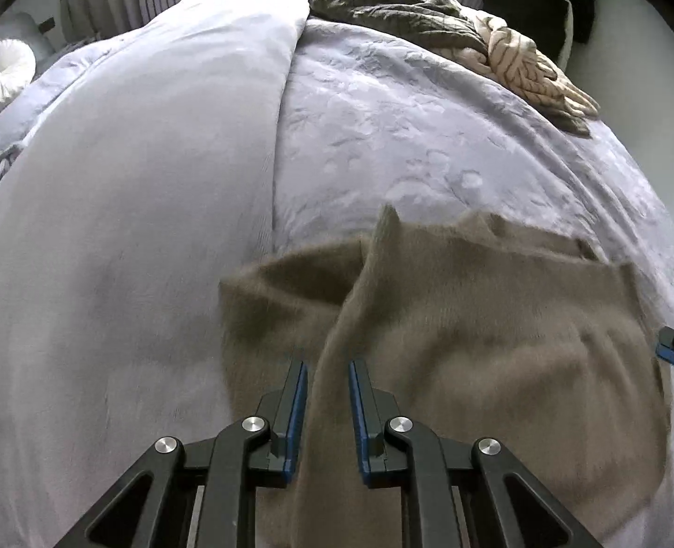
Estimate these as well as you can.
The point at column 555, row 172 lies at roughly 249 millimetres from the camera.
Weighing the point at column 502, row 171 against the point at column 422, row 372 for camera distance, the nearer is the point at column 422, row 372.
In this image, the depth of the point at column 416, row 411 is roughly 148 millimetres.
